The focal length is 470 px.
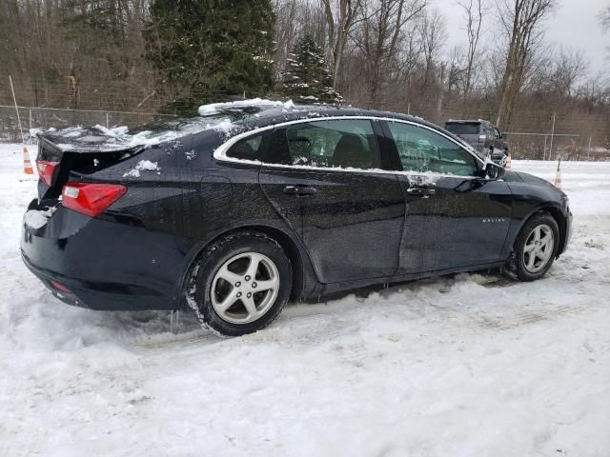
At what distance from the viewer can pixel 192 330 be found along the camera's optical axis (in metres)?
3.33

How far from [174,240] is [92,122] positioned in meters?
17.3

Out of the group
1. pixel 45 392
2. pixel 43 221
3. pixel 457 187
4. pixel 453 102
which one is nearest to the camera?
pixel 45 392

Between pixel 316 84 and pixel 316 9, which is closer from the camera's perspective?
pixel 316 84

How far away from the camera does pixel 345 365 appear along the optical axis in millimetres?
2904

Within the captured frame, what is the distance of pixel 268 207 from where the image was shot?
10.3ft

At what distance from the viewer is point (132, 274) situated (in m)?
2.83

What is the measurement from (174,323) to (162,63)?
17443 mm

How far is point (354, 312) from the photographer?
12.1ft

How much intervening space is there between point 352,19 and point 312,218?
79.6ft

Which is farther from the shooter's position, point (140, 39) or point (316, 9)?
point (316, 9)

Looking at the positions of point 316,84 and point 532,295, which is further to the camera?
point 316,84

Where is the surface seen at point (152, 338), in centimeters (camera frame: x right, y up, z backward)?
(-104, -75, -319)

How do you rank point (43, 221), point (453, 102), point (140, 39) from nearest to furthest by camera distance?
point (43, 221), point (140, 39), point (453, 102)

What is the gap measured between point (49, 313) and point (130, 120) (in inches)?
655

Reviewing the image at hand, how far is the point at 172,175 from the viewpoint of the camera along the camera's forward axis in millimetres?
2871

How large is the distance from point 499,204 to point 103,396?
348cm

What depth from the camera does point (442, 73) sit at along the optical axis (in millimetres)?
38250

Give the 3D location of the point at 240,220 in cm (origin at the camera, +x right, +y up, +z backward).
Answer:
(-42, 5, -303)

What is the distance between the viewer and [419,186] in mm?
3725

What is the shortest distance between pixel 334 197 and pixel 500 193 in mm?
1784

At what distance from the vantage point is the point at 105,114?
59.9ft

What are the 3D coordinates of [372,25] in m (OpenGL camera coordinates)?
(4.00, 12.12, -27.83)
